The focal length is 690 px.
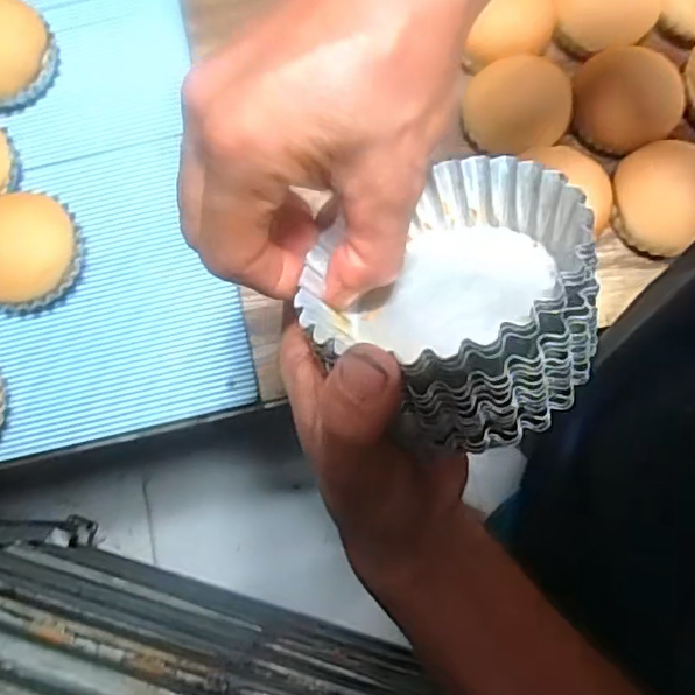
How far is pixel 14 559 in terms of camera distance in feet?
2.930

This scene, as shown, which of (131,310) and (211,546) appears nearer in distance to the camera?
(131,310)

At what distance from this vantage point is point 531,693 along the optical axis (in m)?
0.282

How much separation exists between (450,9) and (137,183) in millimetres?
427

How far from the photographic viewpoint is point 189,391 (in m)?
0.556

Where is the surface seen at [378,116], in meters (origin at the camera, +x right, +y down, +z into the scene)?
(0.010, -0.072, 0.211)

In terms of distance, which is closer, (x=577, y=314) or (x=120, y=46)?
(x=577, y=314)

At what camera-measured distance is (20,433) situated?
0.541 m

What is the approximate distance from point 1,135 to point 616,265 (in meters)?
0.527

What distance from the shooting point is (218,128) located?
0.199 meters

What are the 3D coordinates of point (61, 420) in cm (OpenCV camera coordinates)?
(-23.1, 5.8, 54.9)

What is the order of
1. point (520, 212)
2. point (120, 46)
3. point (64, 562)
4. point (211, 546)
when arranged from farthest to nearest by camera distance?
point (211, 546) → point (64, 562) → point (120, 46) → point (520, 212)

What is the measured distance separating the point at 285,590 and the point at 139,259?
2.600ft

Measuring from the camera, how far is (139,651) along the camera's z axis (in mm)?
674

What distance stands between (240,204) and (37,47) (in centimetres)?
47.9

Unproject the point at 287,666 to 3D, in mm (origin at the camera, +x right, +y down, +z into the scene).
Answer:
(-68, 356, 780)

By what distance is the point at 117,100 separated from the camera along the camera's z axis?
0.602m

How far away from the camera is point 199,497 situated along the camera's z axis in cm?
122.1

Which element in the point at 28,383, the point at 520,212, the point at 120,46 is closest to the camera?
the point at 520,212

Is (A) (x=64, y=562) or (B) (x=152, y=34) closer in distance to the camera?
(B) (x=152, y=34)

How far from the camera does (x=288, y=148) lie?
0.671 feet

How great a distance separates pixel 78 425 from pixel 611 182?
0.486 metres

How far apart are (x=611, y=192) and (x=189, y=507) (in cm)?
90.3
